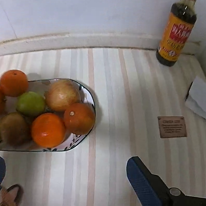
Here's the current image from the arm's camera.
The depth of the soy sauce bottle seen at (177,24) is 30.9 centimetres.
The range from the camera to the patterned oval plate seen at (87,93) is 33.4 centimetres.
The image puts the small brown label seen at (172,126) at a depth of 34.6 centimetres.
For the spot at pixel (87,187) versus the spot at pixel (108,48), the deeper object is the spot at pixel (108,48).
